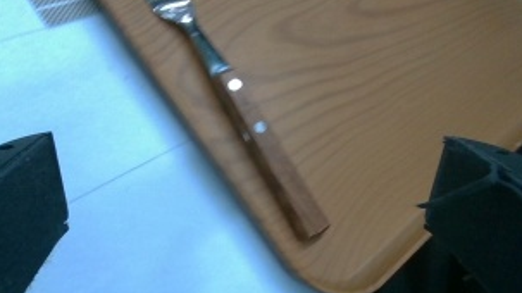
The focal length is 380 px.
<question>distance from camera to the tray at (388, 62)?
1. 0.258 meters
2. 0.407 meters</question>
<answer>1.</answer>
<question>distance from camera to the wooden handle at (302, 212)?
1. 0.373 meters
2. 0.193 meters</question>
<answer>2.</answer>
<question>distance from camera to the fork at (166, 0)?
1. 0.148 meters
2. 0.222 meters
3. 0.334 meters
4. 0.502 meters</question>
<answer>2.</answer>
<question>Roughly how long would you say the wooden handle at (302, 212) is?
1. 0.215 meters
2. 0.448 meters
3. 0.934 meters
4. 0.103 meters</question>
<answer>4.</answer>
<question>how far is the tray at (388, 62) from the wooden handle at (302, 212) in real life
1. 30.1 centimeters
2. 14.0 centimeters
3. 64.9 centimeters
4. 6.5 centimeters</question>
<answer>2.</answer>
